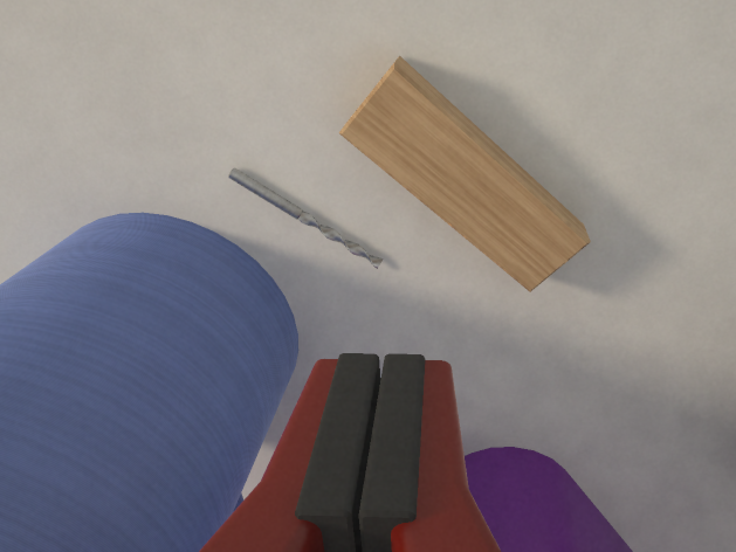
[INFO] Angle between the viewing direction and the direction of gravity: 33°
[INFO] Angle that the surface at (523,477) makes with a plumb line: 0°
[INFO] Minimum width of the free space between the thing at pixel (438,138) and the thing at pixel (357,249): 2.7 centimetres
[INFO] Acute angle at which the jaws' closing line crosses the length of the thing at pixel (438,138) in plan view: 42°
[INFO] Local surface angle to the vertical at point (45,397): 0°
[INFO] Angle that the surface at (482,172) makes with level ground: 0°
